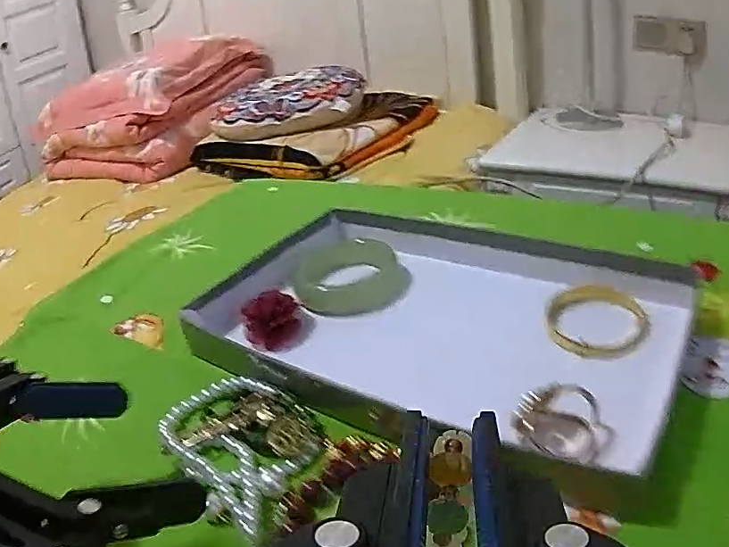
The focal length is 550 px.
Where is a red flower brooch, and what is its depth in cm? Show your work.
Pixel: (271, 316)
Opposite edges: (256, 296), (288, 343)
Span in pixels = sqrt((288 - 256)**2 + (343 - 296)**2) = 57 px
True span ~ 3.7 cm
Distance from the camera = focal length * true span / span in pixels = 550 * 3.7 / 57 = 35.7 cm
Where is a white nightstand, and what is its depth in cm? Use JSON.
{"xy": [702, 179], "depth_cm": 89.3}
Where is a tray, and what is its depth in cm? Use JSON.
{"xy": [459, 348], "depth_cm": 32.5}
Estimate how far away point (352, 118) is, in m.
1.21
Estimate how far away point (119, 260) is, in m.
0.48
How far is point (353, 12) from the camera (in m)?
1.36
